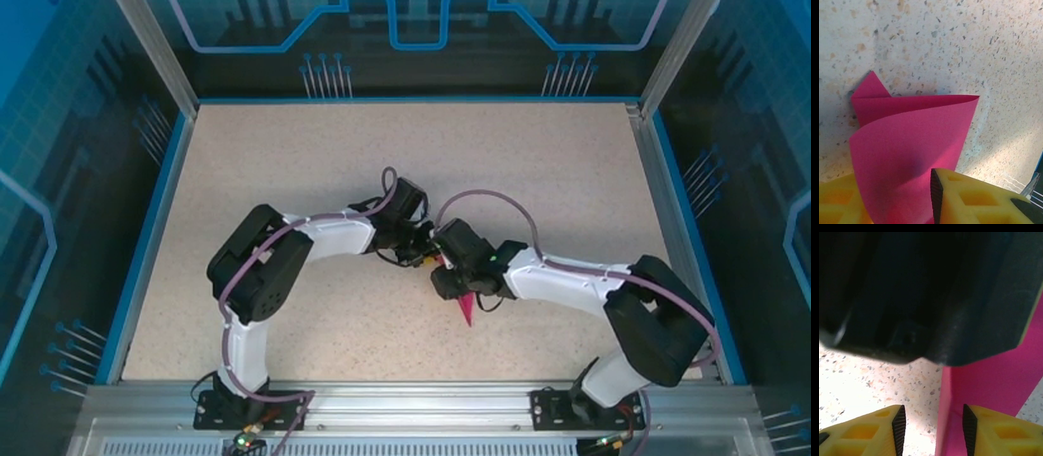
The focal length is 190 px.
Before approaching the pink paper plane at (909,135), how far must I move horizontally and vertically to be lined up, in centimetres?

right: 0.1; up: 2.0

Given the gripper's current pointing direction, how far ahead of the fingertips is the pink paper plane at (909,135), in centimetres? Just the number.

0.5

